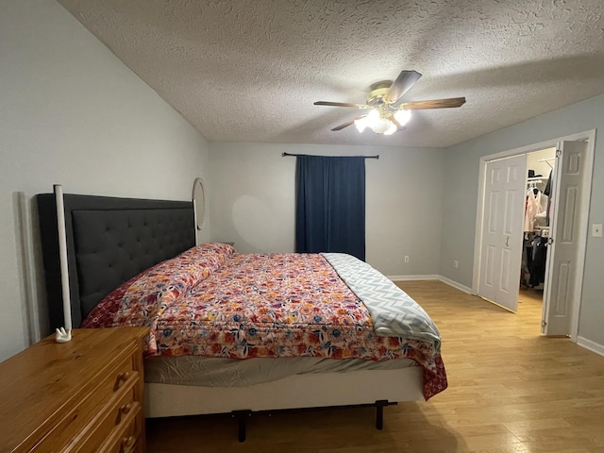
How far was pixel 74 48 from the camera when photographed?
1.39 m

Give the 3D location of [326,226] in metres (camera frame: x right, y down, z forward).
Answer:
(0.40, 0.01, 4.21)

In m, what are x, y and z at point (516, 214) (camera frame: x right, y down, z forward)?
(2.64, -0.15, 3.14)

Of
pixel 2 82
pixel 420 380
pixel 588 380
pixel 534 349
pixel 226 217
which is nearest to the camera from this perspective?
pixel 2 82

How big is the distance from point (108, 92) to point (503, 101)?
10.8 ft

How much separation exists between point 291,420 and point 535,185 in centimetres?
484

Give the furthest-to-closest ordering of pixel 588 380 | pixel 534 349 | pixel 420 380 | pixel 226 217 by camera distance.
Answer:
pixel 226 217, pixel 534 349, pixel 588 380, pixel 420 380

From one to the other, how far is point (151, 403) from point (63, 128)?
5.05 feet

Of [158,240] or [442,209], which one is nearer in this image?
[158,240]

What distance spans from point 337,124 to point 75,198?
2668 millimetres

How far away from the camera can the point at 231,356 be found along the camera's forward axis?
136cm

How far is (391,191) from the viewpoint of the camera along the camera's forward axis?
14.3 ft

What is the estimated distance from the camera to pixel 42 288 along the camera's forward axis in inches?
48.4

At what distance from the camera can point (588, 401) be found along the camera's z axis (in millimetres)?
1731

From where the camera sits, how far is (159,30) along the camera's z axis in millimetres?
1487

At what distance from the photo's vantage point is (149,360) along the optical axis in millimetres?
1372

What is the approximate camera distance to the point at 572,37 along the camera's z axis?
1510mm

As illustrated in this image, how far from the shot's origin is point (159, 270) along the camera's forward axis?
176cm

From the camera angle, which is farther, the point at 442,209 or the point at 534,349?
the point at 442,209

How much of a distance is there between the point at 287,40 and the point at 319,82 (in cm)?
57

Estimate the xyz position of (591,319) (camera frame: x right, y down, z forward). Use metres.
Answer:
(2.67, 0.86, 2.36)

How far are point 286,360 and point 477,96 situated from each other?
107 inches
